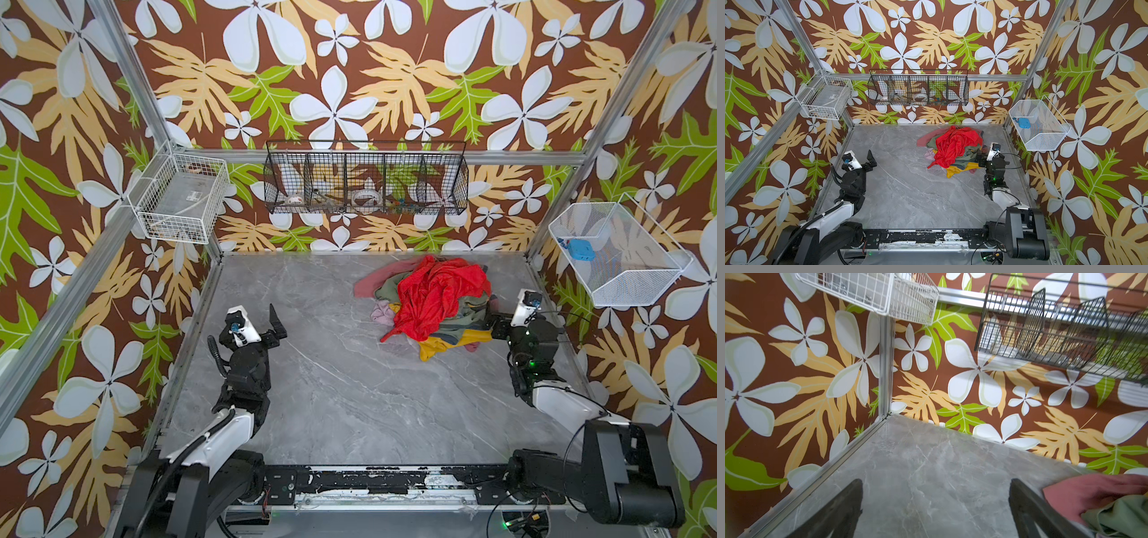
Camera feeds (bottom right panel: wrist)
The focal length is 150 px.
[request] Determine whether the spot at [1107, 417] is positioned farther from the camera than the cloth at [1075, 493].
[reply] Yes
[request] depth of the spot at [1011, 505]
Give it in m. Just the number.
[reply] 0.09
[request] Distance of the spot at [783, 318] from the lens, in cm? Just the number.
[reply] 23
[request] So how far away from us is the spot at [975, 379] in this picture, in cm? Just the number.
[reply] 50
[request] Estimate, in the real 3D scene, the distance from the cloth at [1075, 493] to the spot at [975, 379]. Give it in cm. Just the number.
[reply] 37
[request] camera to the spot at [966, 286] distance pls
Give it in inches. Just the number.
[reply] 16
